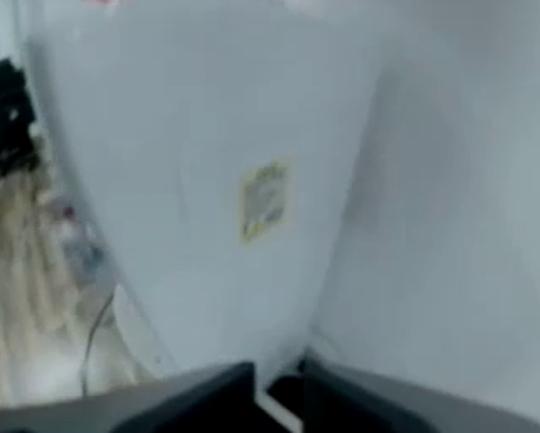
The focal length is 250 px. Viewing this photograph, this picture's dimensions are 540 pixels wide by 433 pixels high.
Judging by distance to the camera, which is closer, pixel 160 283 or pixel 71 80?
pixel 71 80

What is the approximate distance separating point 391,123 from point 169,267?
271 mm

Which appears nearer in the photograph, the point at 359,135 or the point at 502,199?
the point at 502,199

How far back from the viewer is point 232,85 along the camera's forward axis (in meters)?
0.137

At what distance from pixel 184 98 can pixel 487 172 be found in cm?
27.7

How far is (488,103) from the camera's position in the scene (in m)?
0.188

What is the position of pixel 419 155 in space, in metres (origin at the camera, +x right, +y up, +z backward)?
(0.166, 0.070, -0.258)

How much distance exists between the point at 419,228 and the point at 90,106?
330 millimetres

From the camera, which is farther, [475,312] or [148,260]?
[475,312]

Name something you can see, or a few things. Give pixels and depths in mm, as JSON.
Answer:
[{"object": "white dispenser", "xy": [204, 171], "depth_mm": 150}]

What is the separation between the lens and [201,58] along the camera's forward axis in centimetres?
11.6

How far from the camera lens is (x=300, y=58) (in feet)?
0.539

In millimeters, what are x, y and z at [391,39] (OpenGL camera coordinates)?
(127, 191, -230)

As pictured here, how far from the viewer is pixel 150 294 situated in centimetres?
15.9

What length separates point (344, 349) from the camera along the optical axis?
479 millimetres

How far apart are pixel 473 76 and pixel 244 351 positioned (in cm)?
41.6

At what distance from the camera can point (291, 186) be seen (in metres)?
0.228

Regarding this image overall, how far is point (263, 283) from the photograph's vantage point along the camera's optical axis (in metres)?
0.272
